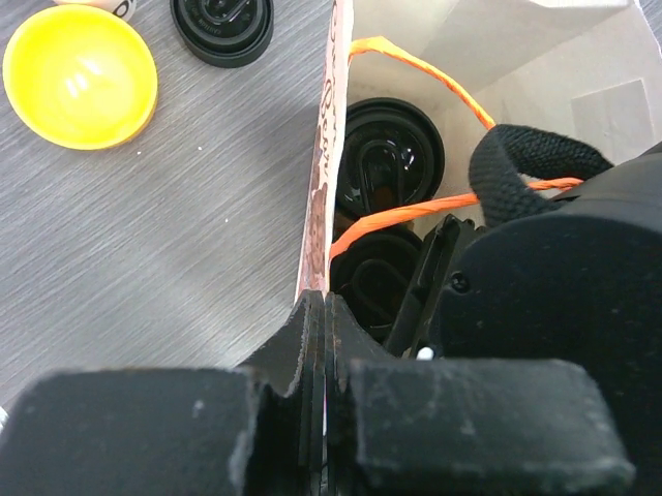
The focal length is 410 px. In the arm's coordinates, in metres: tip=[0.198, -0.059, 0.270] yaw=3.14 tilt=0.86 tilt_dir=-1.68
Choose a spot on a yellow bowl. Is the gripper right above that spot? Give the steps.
Yellow bowl: at (79, 71)
Going straight down, the gripper lands at: (293, 263)
Error right in the picture: about -0.184 m
Error up in the picture: about 0.167 m
Picture right, in the arm's axes = (cos(yaw), sin(yaw)) = (cos(3.14), sin(3.14)) = (-1.000, 0.002)
Picture up, in the arm's axes = (-sin(yaw), cos(yaw)) = (-0.002, -1.000)
Move = error right * picture right + error up * picture up = -0.184 * (-1.000, 0.002) + 0.167 * (-0.002, -1.000) = (0.184, -0.167) m
Target = tip + move = (0.198, -0.059) + (0.184, -0.167) = (0.382, -0.226) m
Length of the move = sqrt(0.184^2 + (-0.167)^2) = 0.248 m
Lined up (within 0.02 m)? 0.248 >= 0.02, so no
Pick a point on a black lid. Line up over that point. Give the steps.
Black lid: at (226, 33)
Going straight down, the gripper lands at: (293, 263)
Error right in the picture: about -0.060 m
Error up in the picture: about 0.203 m
Picture right, in the arm's axes = (cos(yaw), sin(yaw)) = (cos(3.14), sin(3.14)) = (-1.000, 0.002)
Picture up, in the arm's axes = (-sin(yaw), cos(yaw)) = (-0.002, -1.000)
Move = error right * picture right + error up * picture up = -0.060 * (-1.000, 0.002) + 0.203 * (-0.002, -1.000) = (0.060, -0.203) m
Target = tip + move = (0.198, -0.059) + (0.060, -0.203) = (0.258, -0.262) m
Length of the move = sqrt(0.060^2 + (-0.203)^2) = 0.212 m
Lined up already (within 0.02 m)? 0.212 >= 0.02, so no
